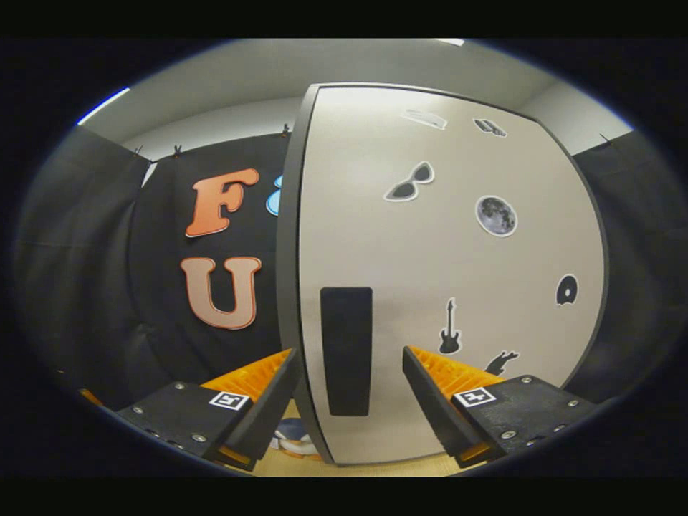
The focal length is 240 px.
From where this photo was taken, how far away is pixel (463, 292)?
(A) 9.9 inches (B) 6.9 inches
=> B
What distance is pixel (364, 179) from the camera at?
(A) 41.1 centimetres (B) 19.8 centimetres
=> B
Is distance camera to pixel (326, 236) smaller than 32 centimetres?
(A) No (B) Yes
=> B
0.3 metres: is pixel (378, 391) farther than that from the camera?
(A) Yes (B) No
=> B
